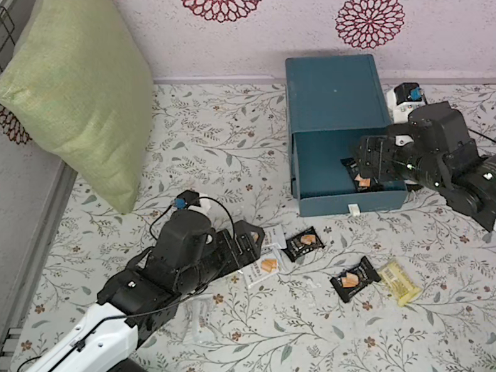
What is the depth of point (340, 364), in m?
0.806
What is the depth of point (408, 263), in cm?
92.7
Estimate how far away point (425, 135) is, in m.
0.596
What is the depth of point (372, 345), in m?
0.829
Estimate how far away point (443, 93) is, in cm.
123.1
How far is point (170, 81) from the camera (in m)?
1.261
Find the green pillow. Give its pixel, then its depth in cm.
(91, 113), 85.9 cm
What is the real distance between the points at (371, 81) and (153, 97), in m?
0.589
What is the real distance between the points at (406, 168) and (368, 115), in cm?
22.7
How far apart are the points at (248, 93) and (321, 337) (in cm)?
63.2
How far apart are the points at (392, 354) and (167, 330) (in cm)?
40.3
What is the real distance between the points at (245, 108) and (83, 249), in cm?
48.9
